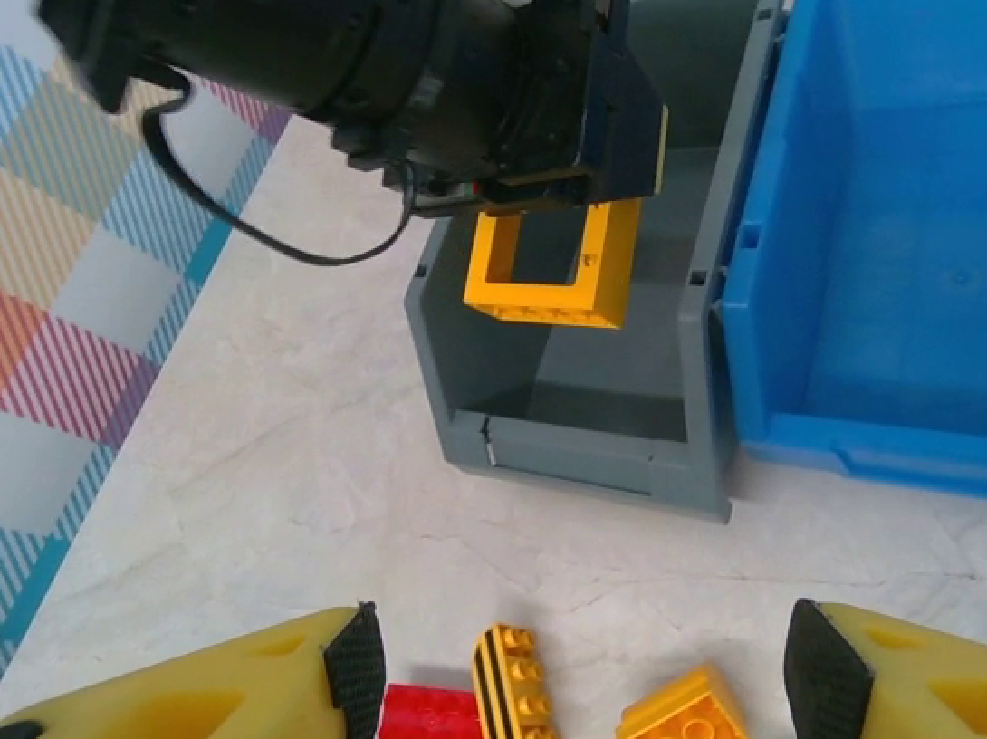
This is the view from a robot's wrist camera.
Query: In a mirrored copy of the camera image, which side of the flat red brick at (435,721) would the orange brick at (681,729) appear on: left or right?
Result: Left.
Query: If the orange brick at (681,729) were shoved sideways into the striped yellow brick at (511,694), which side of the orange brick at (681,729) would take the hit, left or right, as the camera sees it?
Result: Left.
